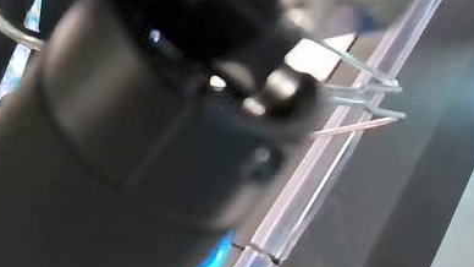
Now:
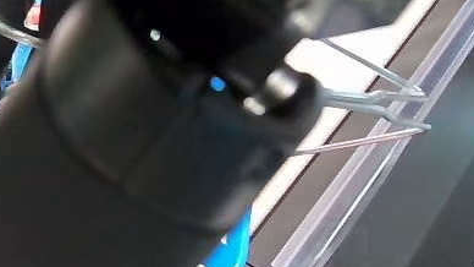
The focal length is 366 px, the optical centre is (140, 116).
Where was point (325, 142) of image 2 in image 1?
hidden
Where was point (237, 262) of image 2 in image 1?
hidden
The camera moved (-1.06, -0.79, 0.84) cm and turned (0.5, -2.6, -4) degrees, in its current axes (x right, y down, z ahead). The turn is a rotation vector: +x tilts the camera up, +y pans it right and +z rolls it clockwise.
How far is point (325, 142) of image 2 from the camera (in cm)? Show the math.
Match in image 1: hidden, so can't triangulate
Depth by eye ~ 57.9 cm
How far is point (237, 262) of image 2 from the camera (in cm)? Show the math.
Match in image 1: hidden, so can't triangulate
Depth by eye ~ 31.0 cm
